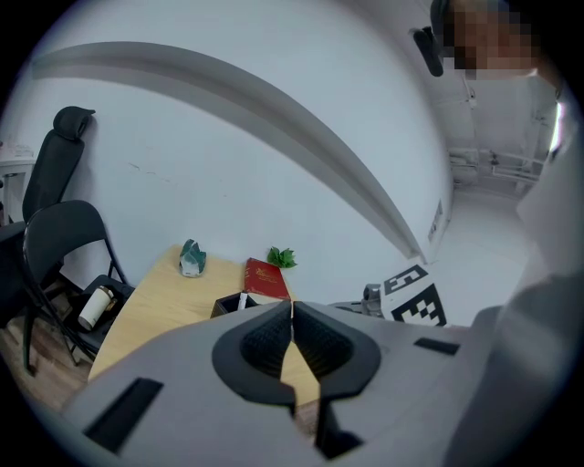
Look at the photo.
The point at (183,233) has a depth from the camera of 543 mm.
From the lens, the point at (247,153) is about 551 mm away.
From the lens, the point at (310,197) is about 738 mm away.
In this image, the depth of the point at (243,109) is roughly 472 mm.
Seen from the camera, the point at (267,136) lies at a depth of 555 mm.
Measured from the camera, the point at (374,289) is 159 mm away.
